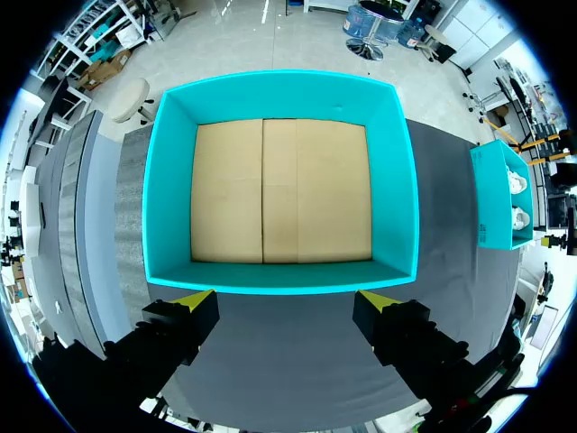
Input: From the camera, how far is the surface at (412, 310)? Roughly is fine. Spell it out.
Output: six centimetres
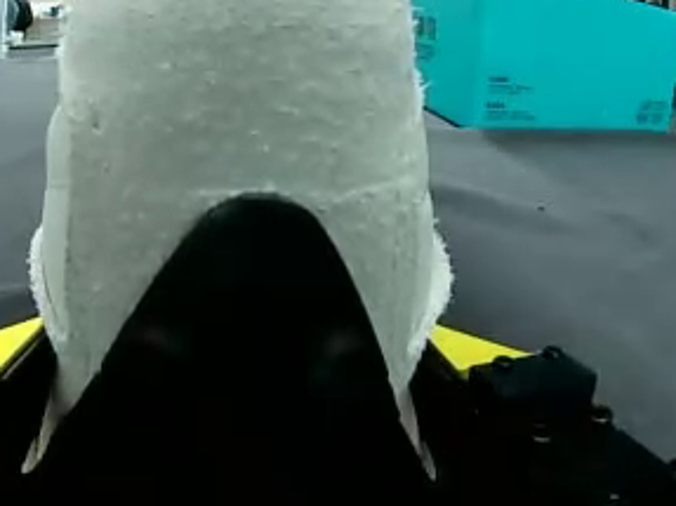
Input: From the camera, how far is the surface at (302, 111)? Roughly is fine. Spell it out.
Output: seven centimetres
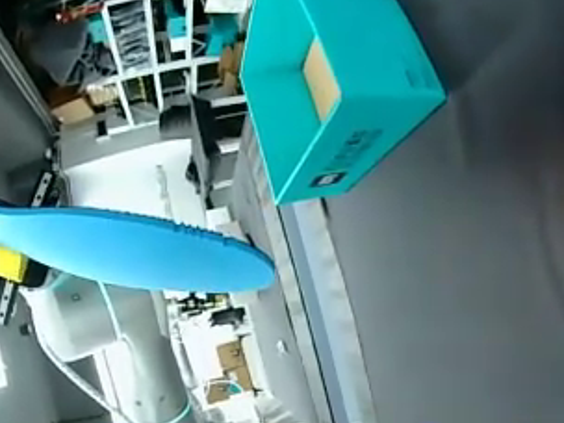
Input: From the camera, how far is the surface at (8, 410)? Roughly is fine. Spell it out.
Output: two hundred eighty-six centimetres
